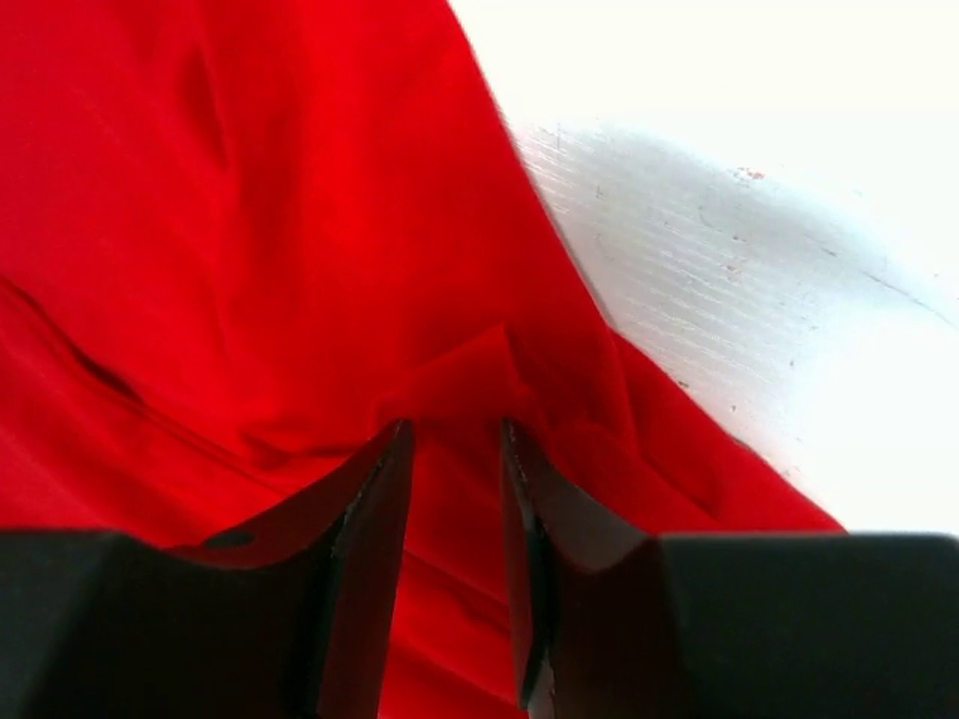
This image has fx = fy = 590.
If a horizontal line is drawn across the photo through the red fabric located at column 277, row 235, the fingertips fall below it.
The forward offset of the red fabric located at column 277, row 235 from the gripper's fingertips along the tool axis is 4cm.
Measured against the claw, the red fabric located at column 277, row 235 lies left.
